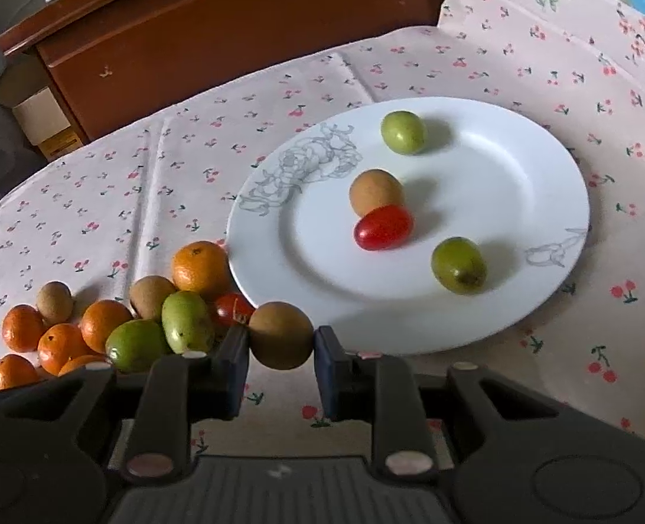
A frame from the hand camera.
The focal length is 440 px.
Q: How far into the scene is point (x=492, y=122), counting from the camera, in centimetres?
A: 26.6 centimetres
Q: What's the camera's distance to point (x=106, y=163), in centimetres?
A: 39.6 centimetres
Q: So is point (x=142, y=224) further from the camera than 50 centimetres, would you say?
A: No
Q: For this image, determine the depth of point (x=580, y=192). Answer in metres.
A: 0.204 metres
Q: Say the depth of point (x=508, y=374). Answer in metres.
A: 0.168 metres
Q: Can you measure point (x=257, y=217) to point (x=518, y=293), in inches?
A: 6.0 inches
